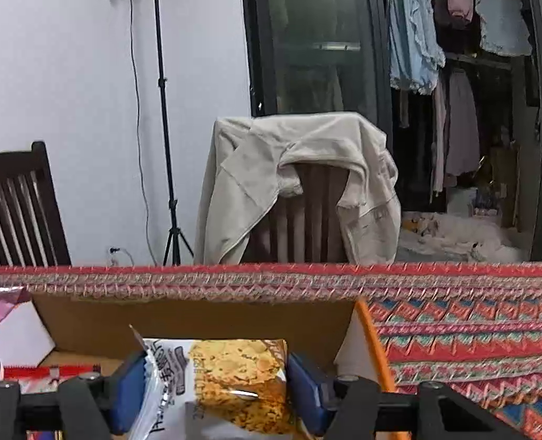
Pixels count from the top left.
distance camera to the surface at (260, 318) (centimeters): 32.2
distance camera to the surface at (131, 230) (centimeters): 162.4
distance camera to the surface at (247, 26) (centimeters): 171.6
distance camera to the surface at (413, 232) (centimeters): 310.1
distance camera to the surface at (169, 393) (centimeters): 10.7
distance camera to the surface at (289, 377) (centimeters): 11.4
